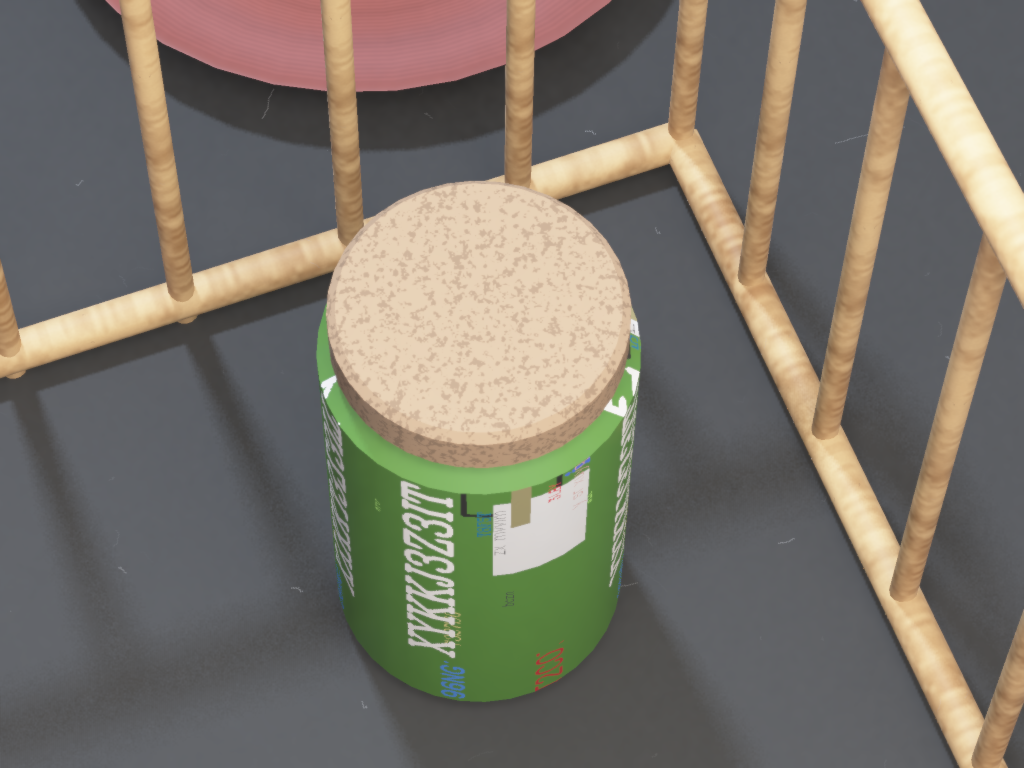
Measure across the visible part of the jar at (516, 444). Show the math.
Actual span ≈ 7.3 cm
Opposite edges: (323, 429), (632, 453)
Span in the image = sqrt((632 - 323)^2 + (453 - 429)^2) = 310 px
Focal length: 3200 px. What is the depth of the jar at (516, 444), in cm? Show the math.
Distance = focal length * actual span / span in the image = 3200 * 7.3 / 310 = 75.4 cm
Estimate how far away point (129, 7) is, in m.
0.747
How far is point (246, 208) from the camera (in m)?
0.894
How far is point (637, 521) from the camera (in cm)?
84.8
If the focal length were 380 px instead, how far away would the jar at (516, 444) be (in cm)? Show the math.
Distance = focal length * actual span / span in the image = 380 * 7.3 / 310 = 8.9 cm
